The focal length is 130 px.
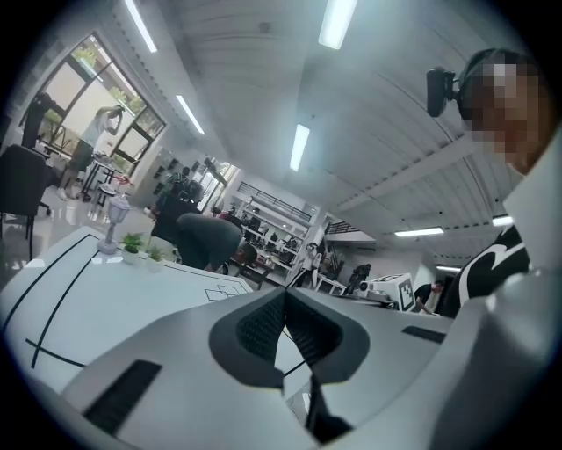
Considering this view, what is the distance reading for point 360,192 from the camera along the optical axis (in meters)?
2.73

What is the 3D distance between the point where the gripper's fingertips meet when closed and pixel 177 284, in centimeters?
48.3

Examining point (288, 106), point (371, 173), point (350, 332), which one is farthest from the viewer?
point (371, 173)

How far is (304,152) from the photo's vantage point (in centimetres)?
249.1

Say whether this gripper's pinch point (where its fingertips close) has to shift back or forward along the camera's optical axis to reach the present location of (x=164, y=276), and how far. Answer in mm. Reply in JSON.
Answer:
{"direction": "forward", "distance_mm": 249}

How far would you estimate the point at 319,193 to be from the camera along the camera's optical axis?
3.80 m

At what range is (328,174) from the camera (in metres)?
2.77

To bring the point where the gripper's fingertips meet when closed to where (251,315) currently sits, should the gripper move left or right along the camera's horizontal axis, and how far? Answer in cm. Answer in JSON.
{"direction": "left", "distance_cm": 2.7}

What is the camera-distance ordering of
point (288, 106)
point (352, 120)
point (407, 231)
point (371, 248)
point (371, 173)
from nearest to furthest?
point (352, 120)
point (288, 106)
point (371, 173)
point (407, 231)
point (371, 248)

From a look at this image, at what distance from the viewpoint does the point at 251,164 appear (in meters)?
3.96

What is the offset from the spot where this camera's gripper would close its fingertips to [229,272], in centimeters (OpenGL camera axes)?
(-110.2, -91.9, -242.6)

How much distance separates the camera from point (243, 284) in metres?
0.68

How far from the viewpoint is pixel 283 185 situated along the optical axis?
14.278 ft

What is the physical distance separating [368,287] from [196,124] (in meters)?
3.79

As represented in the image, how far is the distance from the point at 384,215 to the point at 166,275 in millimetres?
3984

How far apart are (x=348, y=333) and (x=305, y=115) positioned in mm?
2356

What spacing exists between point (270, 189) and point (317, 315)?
5113mm

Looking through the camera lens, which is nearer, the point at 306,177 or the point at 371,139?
the point at 371,139

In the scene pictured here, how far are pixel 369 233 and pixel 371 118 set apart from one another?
12.105 ft

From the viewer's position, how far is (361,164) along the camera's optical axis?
204.3cm

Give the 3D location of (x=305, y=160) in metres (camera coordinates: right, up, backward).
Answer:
(0.485, 1.407, -2.717)

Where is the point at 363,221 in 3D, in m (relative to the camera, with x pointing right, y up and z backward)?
(2.508, 0.113, -3.747)

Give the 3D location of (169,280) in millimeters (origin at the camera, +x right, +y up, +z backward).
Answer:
(-393, -195, -359)

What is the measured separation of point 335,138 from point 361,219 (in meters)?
2.77

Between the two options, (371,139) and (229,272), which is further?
(229,272)

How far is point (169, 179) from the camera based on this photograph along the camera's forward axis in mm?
2657

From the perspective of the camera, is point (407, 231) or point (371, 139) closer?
point (371, 139)
